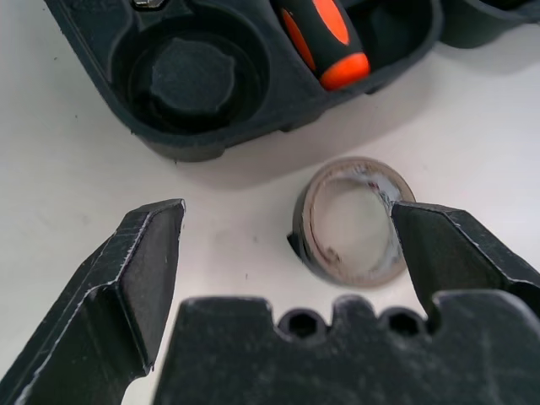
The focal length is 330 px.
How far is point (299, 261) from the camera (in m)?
0.140
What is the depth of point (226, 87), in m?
0.132
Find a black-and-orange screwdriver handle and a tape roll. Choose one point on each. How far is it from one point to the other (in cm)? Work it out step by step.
Black-and-orange screwdriver handle: at (319, 27), depth ≈ 13.9 cm
Tape roll: at (366, 173), depth ≈ 14.1 cm
Difference in the image plane ≈ 6.4 cm
Depth difference = 14.1 - 13.9 = 0.2 cm
Distance = sqrt(difference in the image plane^2 + depth difference^2) = sqrt(6.4^2 + 0.2^2) = 6.4 cm
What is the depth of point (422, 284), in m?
0.091
